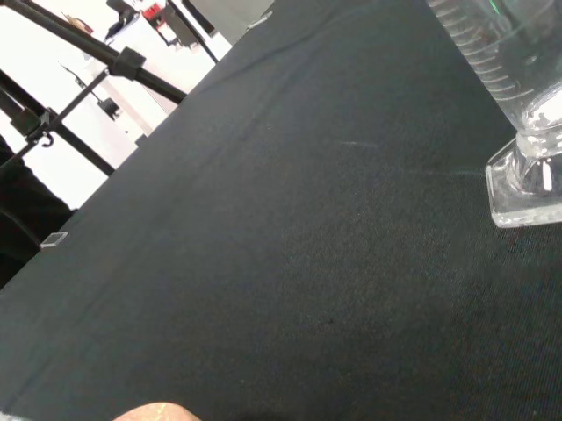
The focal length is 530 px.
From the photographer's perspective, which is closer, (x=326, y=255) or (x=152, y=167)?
(x=326, y=255)

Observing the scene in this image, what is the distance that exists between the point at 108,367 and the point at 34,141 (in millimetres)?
607

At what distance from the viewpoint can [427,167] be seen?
243 millimetres

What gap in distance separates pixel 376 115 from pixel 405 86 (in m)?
0.025

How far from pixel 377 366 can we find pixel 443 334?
0.024 m

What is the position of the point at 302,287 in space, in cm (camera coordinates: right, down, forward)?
(0.8, 3.3, 23.3)

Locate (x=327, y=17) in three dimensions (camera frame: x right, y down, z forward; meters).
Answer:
(0.045, -0.199, 0.552)

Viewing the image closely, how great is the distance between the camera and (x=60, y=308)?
0.404 m

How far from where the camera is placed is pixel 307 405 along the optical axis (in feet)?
0.596

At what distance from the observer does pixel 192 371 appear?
238 mm

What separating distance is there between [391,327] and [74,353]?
22.5cm

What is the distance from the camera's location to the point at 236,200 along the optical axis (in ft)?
1.146

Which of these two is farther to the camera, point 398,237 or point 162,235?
point 162,235

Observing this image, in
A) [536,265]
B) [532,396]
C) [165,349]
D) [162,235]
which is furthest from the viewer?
[162,235]

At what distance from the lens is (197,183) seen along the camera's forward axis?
422 mm

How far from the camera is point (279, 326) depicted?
0.730 ft

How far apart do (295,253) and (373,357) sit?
0.285 feet

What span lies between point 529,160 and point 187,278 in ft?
0.630

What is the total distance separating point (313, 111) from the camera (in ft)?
1.251

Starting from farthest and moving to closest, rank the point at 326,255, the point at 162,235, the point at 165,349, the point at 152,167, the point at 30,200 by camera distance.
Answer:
the point at 30,200, the point at 152,167, the point at 162,235, the point at 165,349, the point at 326,255

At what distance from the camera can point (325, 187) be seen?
0.945ft

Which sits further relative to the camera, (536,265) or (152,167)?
(152,167)

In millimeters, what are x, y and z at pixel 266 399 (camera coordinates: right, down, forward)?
(-6, 69, 196)
